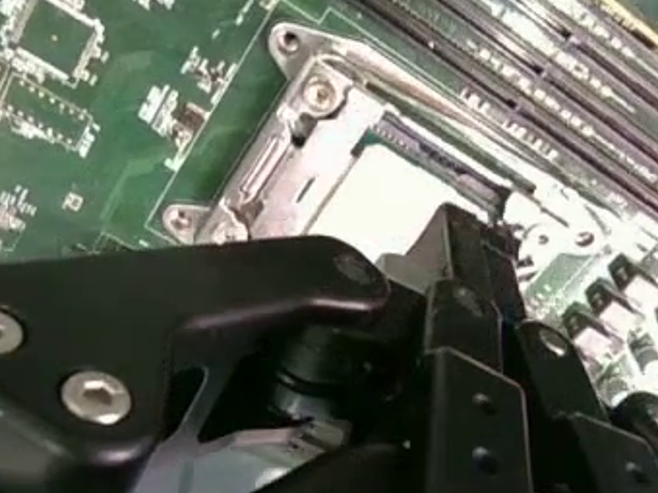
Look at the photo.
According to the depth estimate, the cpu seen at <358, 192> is 19.5 centimetres from the camera.
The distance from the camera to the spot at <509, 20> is 17.8 centimetres.
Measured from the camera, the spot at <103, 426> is 7.1 centimetres away.
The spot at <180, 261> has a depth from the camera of 9.8 centimetres.
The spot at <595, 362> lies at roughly 22.6 centimetres from the camera.
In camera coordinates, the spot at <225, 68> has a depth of 19.0 centimetres.
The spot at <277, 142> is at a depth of 19.2 centimetres.
